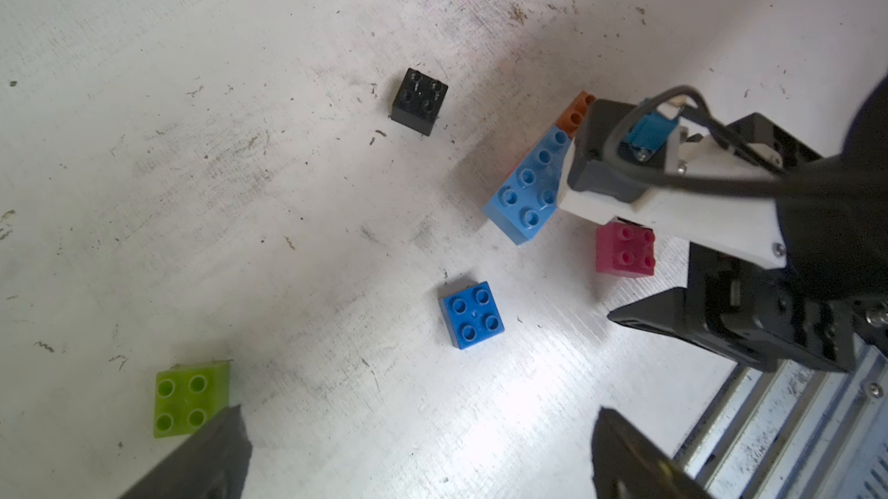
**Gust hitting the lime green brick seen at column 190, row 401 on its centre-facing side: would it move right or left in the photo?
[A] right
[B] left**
[B]

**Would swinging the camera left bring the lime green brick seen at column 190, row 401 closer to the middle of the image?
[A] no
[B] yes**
[B]

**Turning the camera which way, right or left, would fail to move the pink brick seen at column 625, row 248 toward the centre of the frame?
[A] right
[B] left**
[B]

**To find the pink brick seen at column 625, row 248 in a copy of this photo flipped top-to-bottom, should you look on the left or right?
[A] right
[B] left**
[A]

